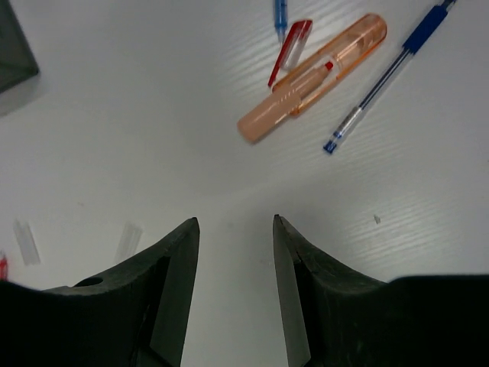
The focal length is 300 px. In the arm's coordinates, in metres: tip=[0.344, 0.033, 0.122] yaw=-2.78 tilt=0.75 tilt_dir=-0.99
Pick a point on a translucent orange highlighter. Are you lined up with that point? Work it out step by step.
Translucent orange highlighter: at (311, 78)
Going straight down, the gripper lands at: (264, 191)
Error right in the picture ≈ 0.037 m
Error up in the picture ≈ 0.083 m
Picture right, in the arm's axes = (cos(yaw), sin(yaw)) = (cos(-2.78), sin(-2.78)) = (-0.935, -0.354)
Picture up, in the arm's axes = (-sin(yaw), cos(yaw)) = (0.354, -0.935)
Move = error right * picture right + error up * picture up = 0.037 * (-0.935, -0.354) + 0.083 * (0.354, -0.935) = (-0.005, -0.091) m
Target = tip + move = (0.344, 0.033) + (-0.005, -0.091) = (0.339, -0.058) m
Distance to move = sqrt((-0.005)^2 + (-0.091)^2) = 0.091 m
Lined up (within 0.02 m)? 0.091 >= 0.02, so no
